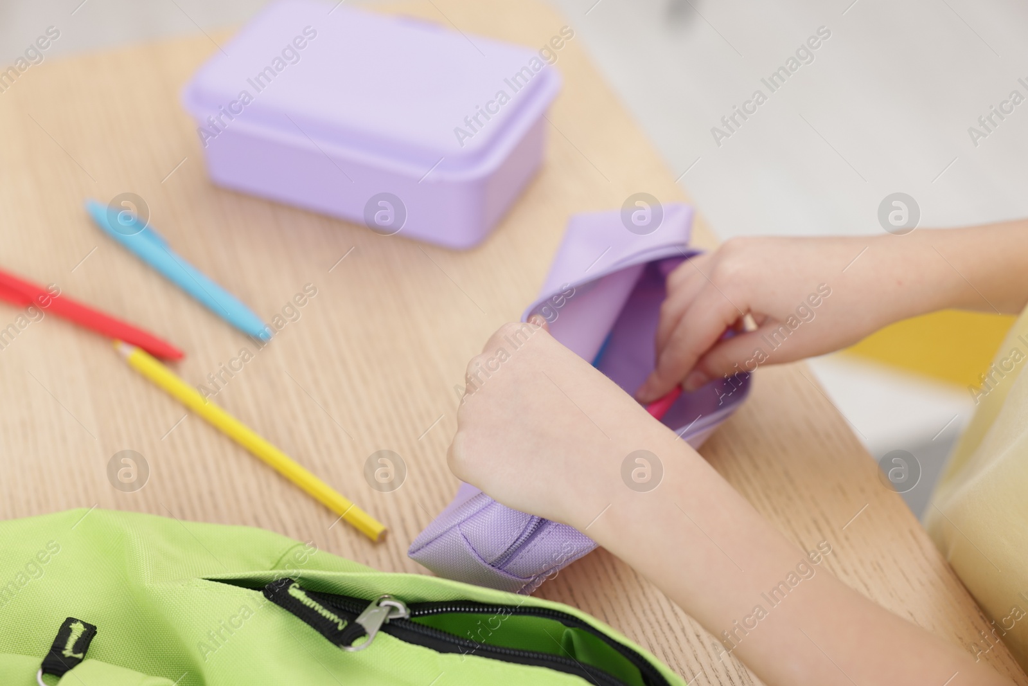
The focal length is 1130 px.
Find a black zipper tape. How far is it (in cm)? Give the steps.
Location: (313, 612)
Edges: (267, 584), (356, 638)
Size in the image = sqrt((356 - 267)**2 + (638 - 584)**2) = 104 px
True size ~ 3.9 cm
Depth = focal length * true size / size in the image = 1130 * 3.9 / 104 = 42.4 cm
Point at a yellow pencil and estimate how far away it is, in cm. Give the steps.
Location: (250, 439)
Edges: (114, 343), (381, 536)
Size in the image = sqrt((381 - 114)**2 + (536 - 343)**2) = 329 px
True size ~ 15.1 cm
Depth = focal length * true size / size in the image = 1130 * 15.1 / 329 = 51.9 cm
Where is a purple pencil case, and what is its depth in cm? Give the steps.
Location: (584, 322)
Edges: (482, 584), (676, 205)
Size in the image = sqrt((676 - 482)**2 + (584 - 205)**2) = 426 px
True size ~ 19.6 cm
Depth = focal length * true size / size in the image = 1130 * 19.6 / 426 = 52.0 cm
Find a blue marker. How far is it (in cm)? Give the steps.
Location: (176, 267)
Edges: (87, 202), (268, 337)
Size in the image = sqrt((268 - 87)**2 + (337 - 202)**2) = 226 px
True size ~ 11.6 cm
Depth = focal length * true size / size in the image = 1130 * 11.6 / 226 = 58.0 cm
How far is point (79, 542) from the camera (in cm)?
45.4
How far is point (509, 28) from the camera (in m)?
0.738
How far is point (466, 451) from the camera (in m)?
0.463
